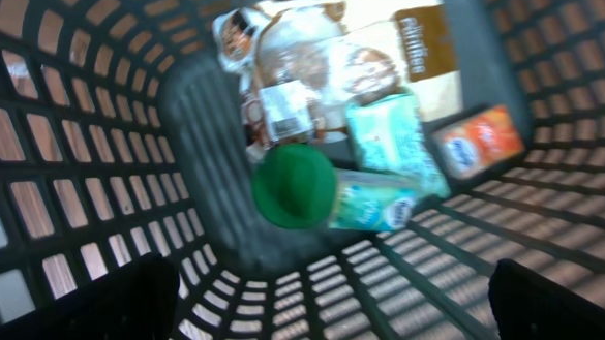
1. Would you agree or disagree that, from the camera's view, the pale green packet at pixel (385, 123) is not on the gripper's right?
disagree
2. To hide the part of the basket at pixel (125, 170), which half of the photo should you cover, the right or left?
left
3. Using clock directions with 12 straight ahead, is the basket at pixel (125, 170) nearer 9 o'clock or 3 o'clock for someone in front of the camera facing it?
3 o'clock
